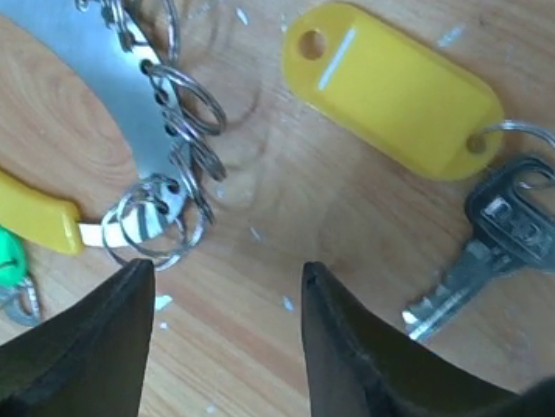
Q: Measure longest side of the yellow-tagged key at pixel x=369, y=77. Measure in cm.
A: Approximately 5.0 cm
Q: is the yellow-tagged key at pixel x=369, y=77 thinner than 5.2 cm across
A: Yes
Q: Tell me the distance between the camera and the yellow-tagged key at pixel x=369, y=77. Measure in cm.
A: Approximately 12.4 cm
